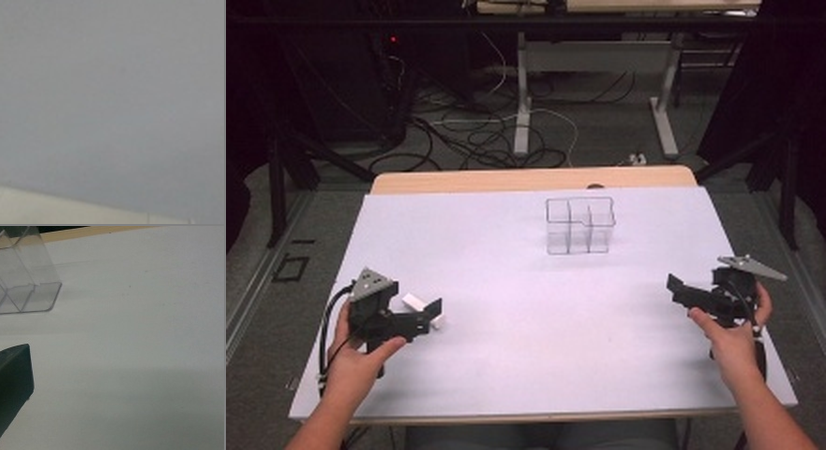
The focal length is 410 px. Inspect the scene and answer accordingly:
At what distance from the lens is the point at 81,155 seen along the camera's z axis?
202 mm

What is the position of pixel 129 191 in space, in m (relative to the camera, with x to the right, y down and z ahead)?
(0.009, 0.037, 0.191)

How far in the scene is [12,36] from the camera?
25.0 centimetres

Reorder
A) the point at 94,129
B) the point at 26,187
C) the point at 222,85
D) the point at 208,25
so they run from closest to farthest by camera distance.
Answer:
the point at 26,187
the point at 94,129
the point at 222,85
the point at 208,25

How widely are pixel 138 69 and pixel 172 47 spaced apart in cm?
3.0

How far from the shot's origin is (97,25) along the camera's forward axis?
262mm

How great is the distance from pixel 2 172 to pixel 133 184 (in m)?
0.061

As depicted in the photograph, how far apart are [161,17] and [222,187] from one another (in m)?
0.128

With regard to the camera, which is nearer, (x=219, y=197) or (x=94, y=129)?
(x=219, y=197)

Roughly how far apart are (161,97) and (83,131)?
4.9cm

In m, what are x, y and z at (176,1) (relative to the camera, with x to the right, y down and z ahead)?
(0.046, -0.079, 0.284)

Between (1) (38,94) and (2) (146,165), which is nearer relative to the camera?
(2) (146,165)

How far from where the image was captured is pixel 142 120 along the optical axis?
0.712 ft

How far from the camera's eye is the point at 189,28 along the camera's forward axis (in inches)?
10.50

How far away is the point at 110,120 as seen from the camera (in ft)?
0.708

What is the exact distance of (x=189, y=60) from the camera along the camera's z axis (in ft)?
0.813

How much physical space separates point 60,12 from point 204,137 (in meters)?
0.126

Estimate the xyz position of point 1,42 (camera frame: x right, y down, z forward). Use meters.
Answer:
(-0.065, -0.041, 0.246)

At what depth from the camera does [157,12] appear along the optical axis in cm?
27.4

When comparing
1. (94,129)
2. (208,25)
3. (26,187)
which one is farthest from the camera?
(208,25)

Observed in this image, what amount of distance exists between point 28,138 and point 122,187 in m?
0.053

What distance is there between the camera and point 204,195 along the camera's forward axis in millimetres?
192
